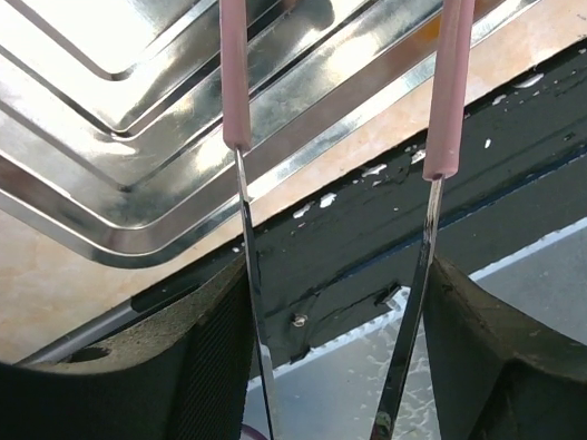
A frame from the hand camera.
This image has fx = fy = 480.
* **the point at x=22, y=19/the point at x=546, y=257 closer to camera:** point at x=22, y=19
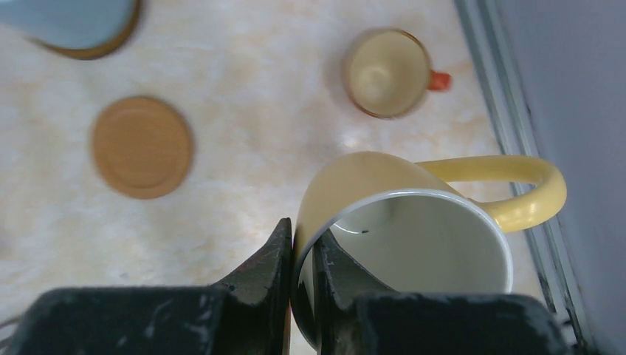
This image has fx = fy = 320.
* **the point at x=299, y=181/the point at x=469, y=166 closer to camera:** point at x=469, y=166
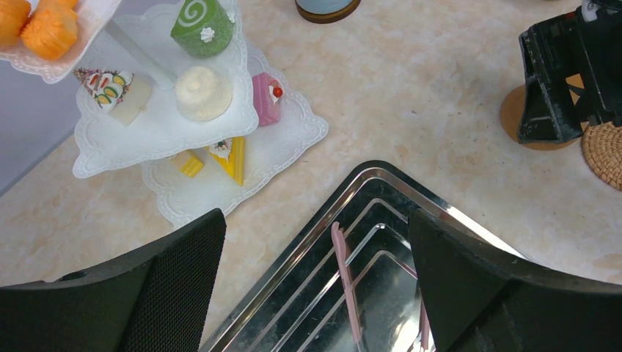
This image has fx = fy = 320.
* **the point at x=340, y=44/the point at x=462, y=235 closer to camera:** point at x=462, y=235
